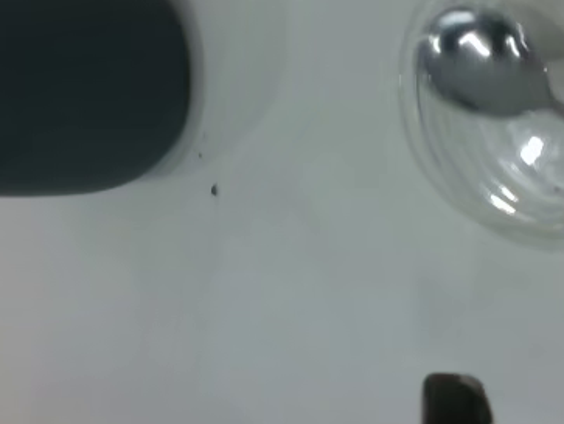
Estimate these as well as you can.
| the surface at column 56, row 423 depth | 48 cm |
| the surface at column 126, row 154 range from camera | 35 cm |
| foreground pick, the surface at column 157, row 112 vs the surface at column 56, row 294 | The surface at column 157, row 112 |
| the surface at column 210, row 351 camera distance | 38 cm |
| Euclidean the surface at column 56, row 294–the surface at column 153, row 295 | 8 cm |
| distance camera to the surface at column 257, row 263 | 35 cm |
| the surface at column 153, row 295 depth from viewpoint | 40 cm |
